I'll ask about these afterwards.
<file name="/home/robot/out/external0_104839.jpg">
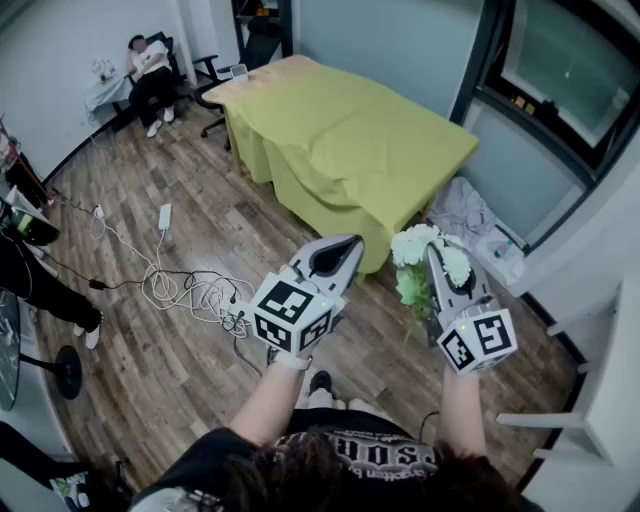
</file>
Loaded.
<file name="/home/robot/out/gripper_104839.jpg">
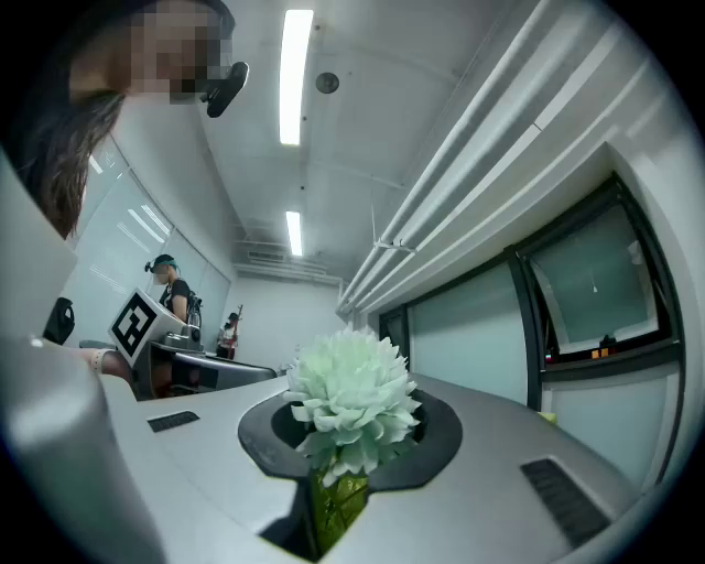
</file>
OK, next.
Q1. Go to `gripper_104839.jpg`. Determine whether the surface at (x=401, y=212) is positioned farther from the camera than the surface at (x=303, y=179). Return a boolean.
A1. False

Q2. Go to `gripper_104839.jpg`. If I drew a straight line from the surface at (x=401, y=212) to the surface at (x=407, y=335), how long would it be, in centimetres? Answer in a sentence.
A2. The estimated distance from the surface at (x=407, y=335) to the surface at (x=401, y=212) is 181 cm.

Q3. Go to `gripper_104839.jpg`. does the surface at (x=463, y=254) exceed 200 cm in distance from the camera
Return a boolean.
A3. False

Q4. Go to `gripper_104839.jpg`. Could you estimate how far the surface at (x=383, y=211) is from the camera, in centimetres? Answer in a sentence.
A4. The surface at (x=383, y=211) appears at a camera distance of 261 cm.

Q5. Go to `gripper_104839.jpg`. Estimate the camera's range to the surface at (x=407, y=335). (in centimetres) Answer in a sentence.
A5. The depth of the surface at (x=407, y=335) is 230 cm.

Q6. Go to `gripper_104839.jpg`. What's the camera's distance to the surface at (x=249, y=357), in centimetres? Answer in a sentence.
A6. As far as I can tell, the surface at (x=249, y=357) is 312 cm from the camera.

